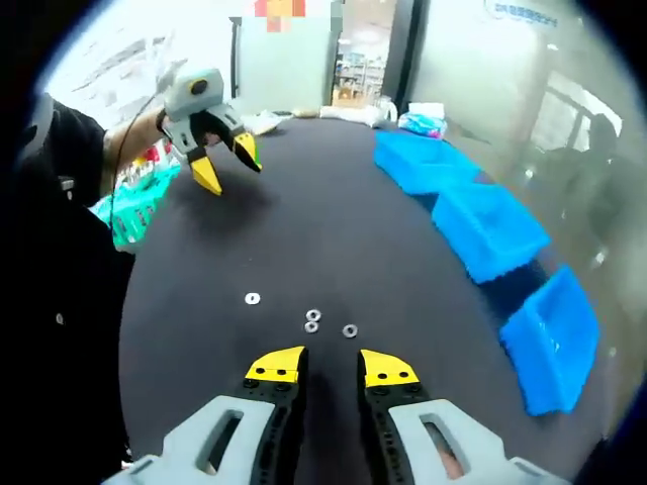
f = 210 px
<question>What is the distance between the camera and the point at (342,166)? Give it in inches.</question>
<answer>12.5 inches</answer>
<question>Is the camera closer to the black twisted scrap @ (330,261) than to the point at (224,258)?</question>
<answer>black twisted scrap not found</answer>
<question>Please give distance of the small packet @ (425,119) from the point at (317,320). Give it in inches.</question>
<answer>23.6 inches</answer>
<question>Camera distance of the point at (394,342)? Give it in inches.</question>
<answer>5.6 inches</answer>
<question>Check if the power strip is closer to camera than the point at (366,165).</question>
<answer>no power strip in view</answer>
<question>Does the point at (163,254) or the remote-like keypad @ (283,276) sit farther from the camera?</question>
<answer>no remote-like keypad in this image</answer>
